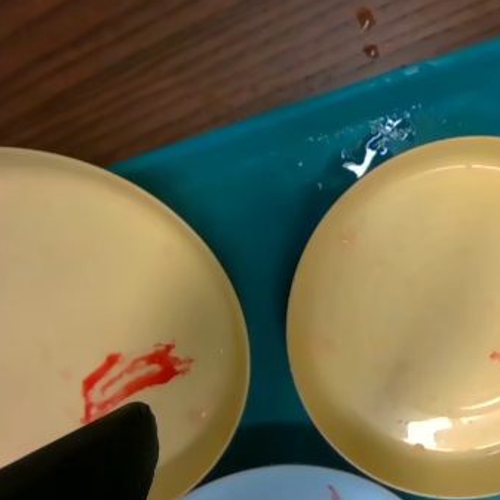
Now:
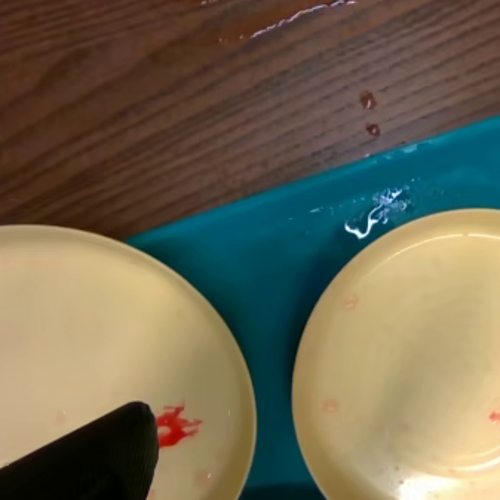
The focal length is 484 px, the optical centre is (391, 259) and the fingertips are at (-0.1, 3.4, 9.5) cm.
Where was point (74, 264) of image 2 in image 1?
[55, 193]
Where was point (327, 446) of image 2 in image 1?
[324, 386]
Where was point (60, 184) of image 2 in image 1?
[33, 108]
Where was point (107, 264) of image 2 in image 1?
[90, 193]
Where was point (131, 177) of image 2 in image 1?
[110, 101]
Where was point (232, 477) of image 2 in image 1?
[226, 416]
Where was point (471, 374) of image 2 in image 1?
[471, 313]
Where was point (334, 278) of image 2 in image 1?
[328, 211]
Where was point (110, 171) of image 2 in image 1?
[87, 94]
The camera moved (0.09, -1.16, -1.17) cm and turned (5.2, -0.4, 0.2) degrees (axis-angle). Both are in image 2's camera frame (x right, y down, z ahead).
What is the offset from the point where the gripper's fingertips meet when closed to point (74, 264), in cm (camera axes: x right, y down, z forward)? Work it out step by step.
In image 1: (55, 193)
Lens distortion: small
Without the rotation = (55, 193) rotated by (-5.2, 0.4, -0.2) degrees = (63, 239)
Disparity in y = 239 − 264 = -25 px
Pixels from centre = 239 − 259 = -20 px
Depth = (focal length × move down − pixels from centre × move ahead) ÷ disparity = (484 × (-1.16) − (-20) × (-1.17)) ÷ (-25) = (-561.44 − 23.4) ÷ (-25) = -584.84 ÷ (-25) = 23.4 cm
Right of the camera ≈ -15.5 cm
Down from the camera ≈ 0.3 cm
Offset = (right, down, depth) − fingertips = (-15.5, 0.3, 23.4) − (-0.1, 3.4, 9.5) = (-15.4, -3.1, 13.9) cm
Between the fingers? no
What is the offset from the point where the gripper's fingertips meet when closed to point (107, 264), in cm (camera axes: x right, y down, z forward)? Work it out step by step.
In image 1: (90, 193)
Lens distortion: small
Without the rotation = (90, 193) rotated by (-5.2, 0.4, -0.2) degrees = (97, 239)
Disparity in y = 239 − 264 = -25 px
Pixels from centre = 239 − 259 = -20 px
Depth = (focal length × move down − pixels from centre × move ahead) ÷ disparity = (484 × (-1.16) − (-20) × (-1.17)) ÷ (-25) = (-561.44 − 23.4) ÷ (-25) = -584.84 ÷ (-25) = 23.4 cm
Right of the camera ≈ -13.9 cm
Down from the camera ≈ 0.3 cm
Offset = (right, down, depth) − fingertips = (-13.9, 0.3, 23.4) − (-0.1, 3.4, 9.5) = (-13.8, -3.1, 13.9) cm
Between the fingers? no
